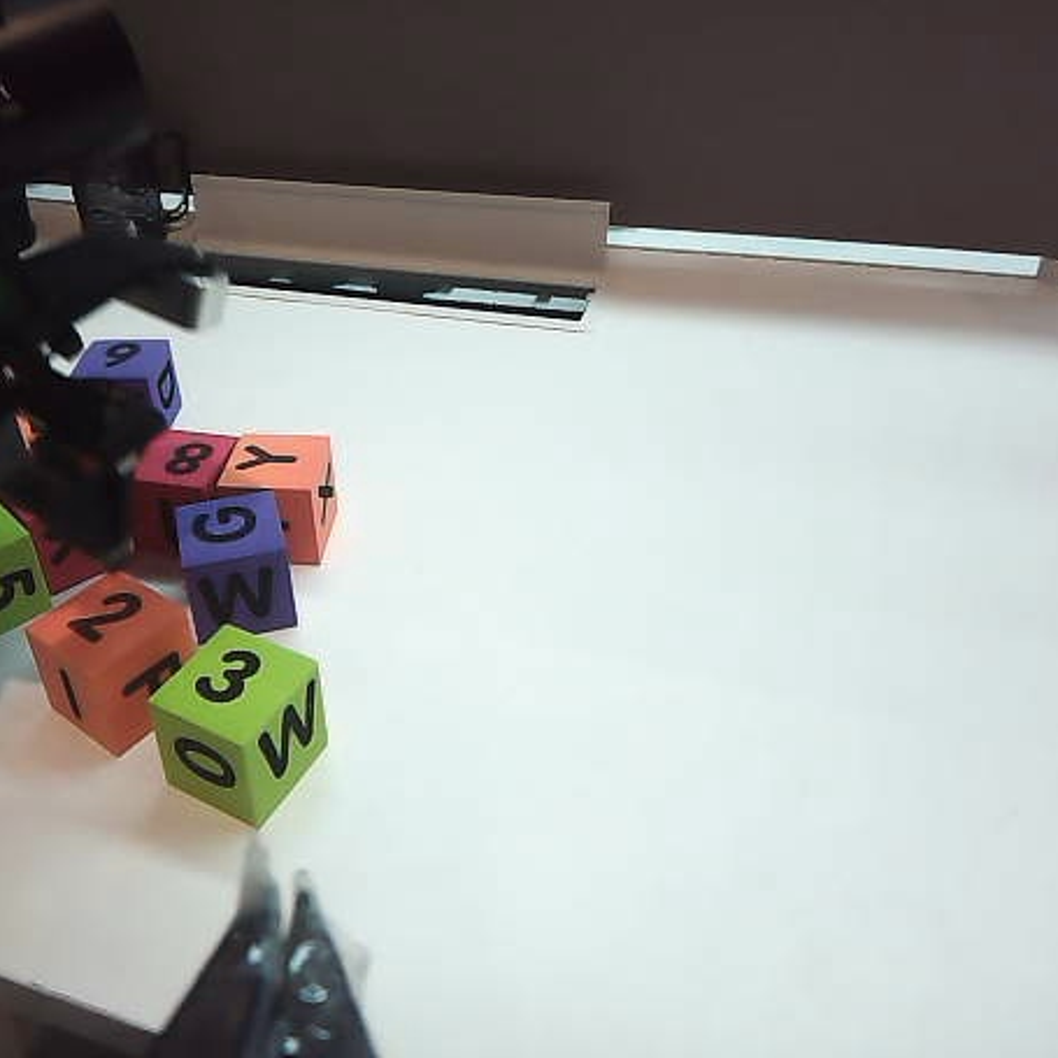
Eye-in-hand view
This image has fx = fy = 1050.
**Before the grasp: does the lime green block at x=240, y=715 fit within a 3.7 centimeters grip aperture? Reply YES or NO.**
NO

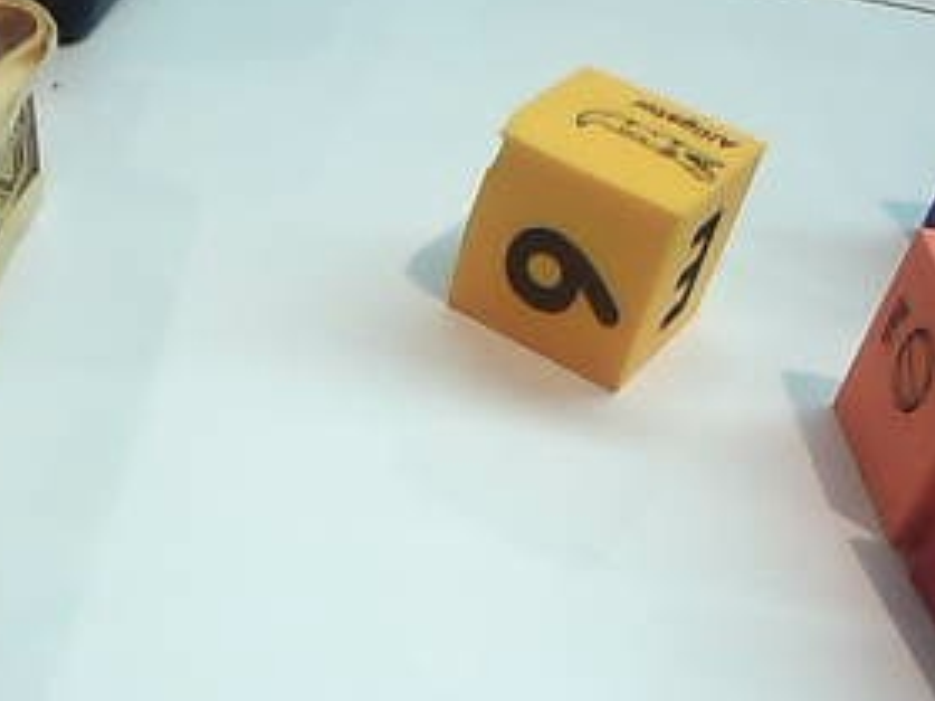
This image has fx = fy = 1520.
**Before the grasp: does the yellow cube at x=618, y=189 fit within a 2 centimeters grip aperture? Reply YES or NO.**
NO

